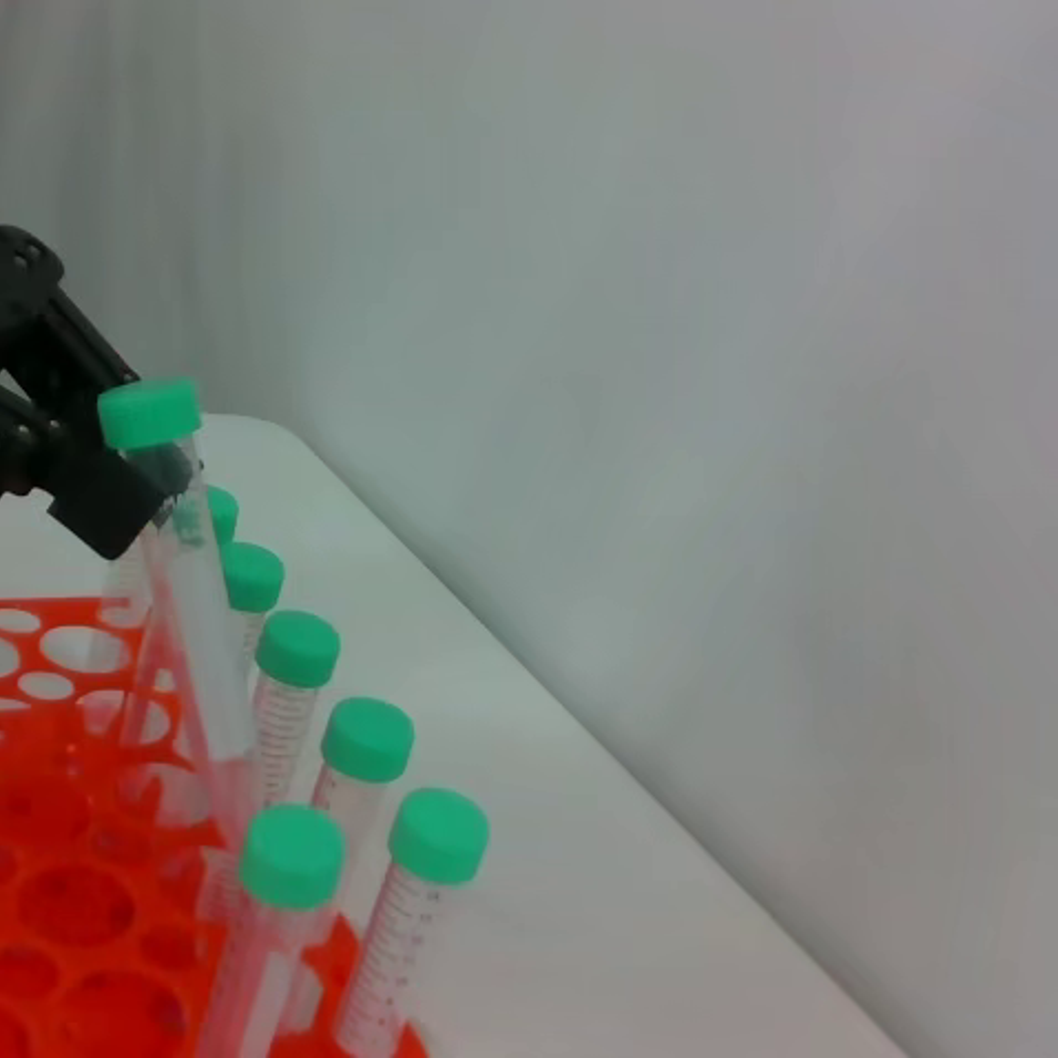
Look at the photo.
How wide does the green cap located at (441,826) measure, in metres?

I'd say 0.019 metres.

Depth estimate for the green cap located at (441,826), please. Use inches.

11.0 inches, roughly.

